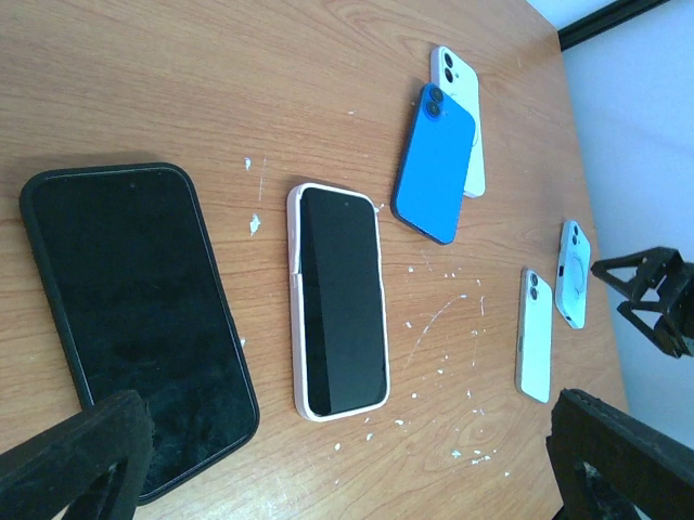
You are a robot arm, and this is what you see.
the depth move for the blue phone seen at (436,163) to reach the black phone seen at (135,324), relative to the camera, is closer
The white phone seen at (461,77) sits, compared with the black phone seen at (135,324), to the right in the photo.
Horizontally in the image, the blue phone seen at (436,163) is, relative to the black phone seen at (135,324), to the right.
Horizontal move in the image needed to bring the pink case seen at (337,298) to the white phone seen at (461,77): right.
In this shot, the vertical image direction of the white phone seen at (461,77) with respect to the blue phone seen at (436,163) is up.
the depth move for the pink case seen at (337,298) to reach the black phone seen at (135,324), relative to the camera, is closer
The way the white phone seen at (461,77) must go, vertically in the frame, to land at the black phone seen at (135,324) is down.
